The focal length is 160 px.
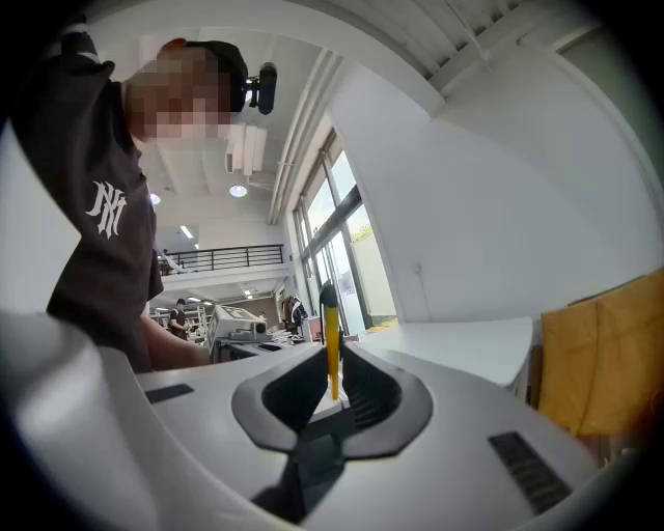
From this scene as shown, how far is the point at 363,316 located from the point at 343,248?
1.38 meters

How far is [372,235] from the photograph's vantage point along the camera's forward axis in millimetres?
2394

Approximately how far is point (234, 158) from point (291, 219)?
2.83m

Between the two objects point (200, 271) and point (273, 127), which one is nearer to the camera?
point (273, 127)

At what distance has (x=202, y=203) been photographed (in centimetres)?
547.4

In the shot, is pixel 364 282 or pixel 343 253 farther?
pixel 343 253

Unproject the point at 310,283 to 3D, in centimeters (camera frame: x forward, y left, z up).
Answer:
(502.1, 69.9, -63.5)

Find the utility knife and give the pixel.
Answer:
(330, 353)

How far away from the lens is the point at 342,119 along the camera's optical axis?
2.08 metres

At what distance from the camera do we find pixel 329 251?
362.2 centimetres

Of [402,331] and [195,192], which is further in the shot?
[195,192]

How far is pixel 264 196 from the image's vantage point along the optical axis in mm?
6253

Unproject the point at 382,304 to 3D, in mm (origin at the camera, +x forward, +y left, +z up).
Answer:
(2386, -801, -643)

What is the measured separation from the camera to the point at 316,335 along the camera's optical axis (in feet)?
13.28

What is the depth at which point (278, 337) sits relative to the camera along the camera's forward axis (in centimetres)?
405.0

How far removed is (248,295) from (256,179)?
4.87 meters

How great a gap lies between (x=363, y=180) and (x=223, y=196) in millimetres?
6622

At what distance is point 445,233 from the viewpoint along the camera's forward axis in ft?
3.63
